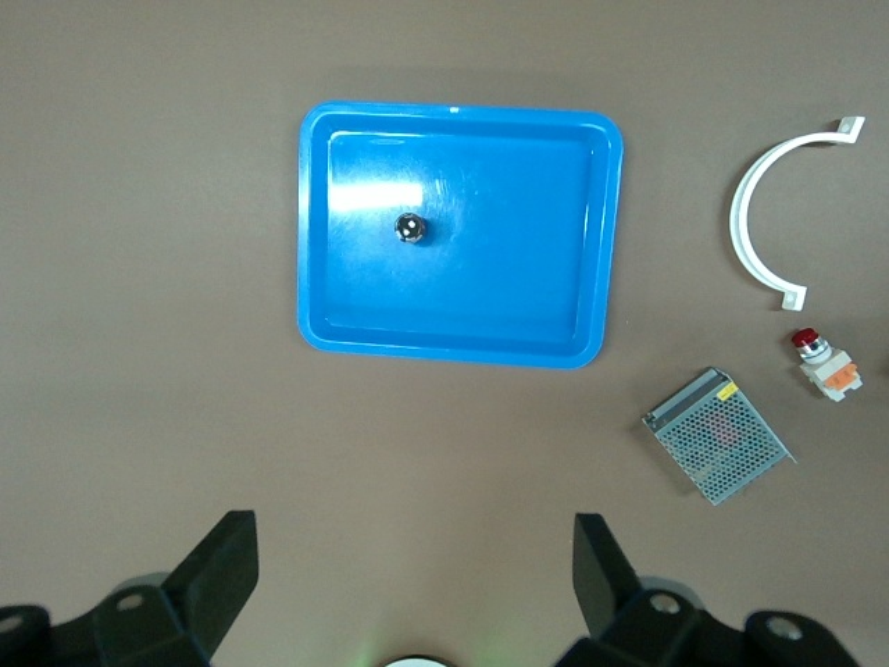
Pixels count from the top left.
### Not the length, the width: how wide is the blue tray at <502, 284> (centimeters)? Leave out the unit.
33.0

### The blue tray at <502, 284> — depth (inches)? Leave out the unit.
23.6

